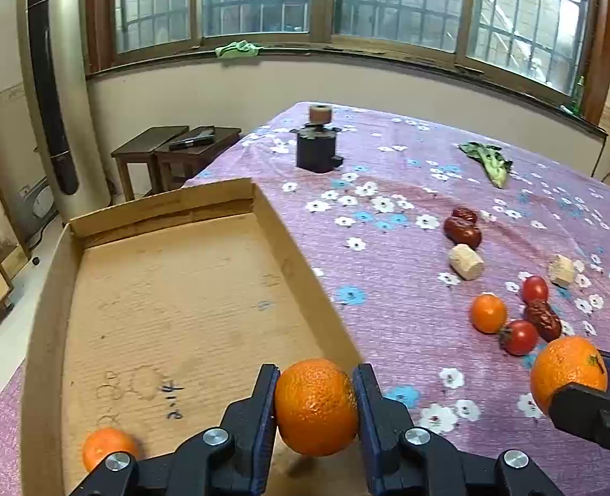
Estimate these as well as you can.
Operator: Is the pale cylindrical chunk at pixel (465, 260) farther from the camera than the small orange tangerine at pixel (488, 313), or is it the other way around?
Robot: the pale cylindrical chunk
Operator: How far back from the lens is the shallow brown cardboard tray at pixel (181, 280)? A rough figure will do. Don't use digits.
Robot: two hundred sixty-two millimetres
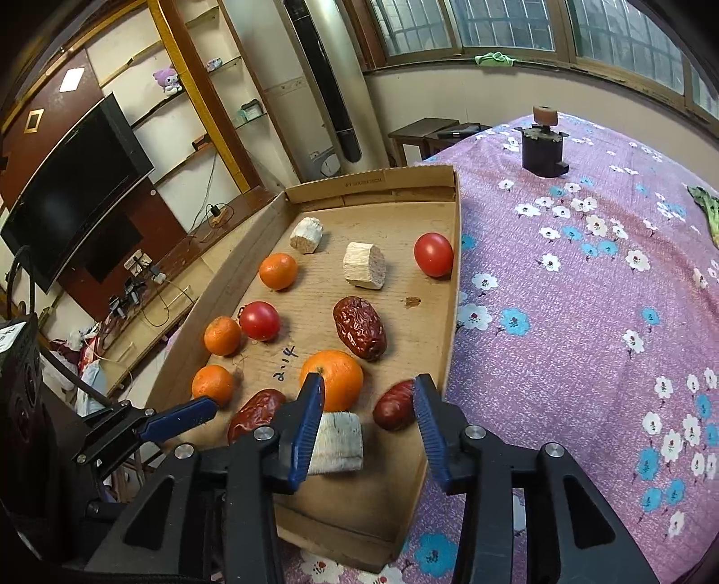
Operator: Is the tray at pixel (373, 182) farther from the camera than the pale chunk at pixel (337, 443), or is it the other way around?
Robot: the tray
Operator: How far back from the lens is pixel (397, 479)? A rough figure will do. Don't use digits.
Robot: one hundred twenty-six millimetres
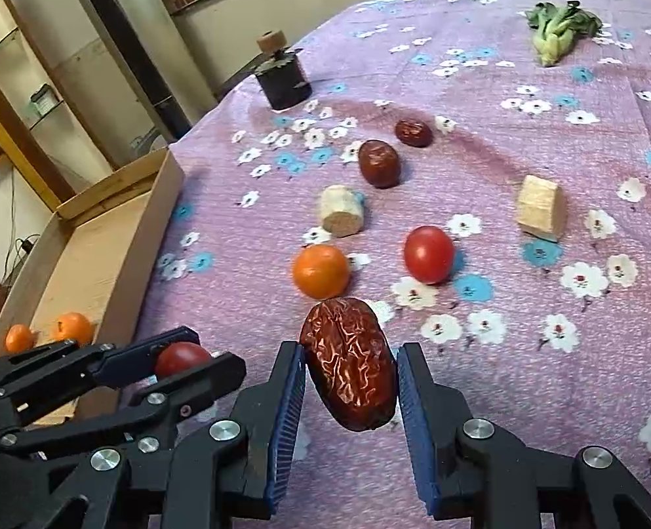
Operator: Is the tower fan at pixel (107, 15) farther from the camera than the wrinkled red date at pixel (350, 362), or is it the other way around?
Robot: the tower fan
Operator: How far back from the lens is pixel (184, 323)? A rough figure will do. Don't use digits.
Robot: two hundred seventy-nine millimetres
